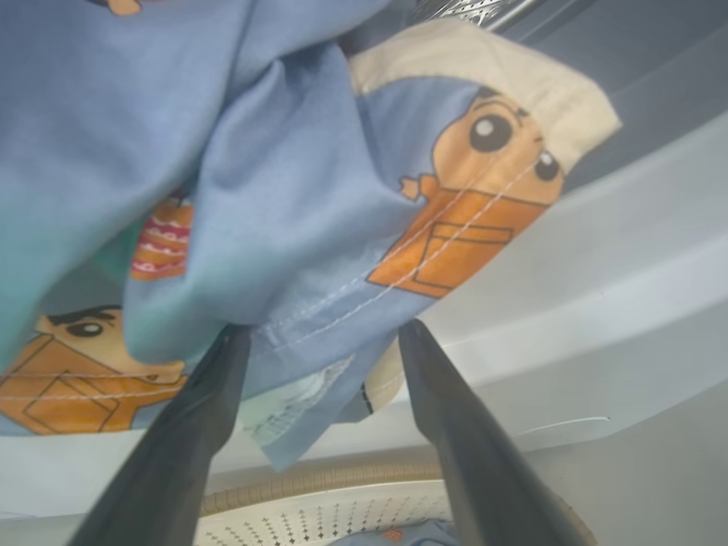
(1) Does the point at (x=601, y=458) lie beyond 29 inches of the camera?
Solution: no
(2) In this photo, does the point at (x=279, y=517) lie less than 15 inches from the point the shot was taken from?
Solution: yes
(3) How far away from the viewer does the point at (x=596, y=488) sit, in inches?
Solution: approximately 14 inches
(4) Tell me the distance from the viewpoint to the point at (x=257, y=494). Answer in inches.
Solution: approximately 9 inches
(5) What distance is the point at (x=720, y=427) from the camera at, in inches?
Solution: approximately 16 inches
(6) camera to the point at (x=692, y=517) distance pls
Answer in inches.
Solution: approximately 14 inches
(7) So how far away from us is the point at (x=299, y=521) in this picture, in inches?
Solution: approximately 10 inches
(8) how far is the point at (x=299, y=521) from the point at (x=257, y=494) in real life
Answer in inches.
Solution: approximately 2 inches
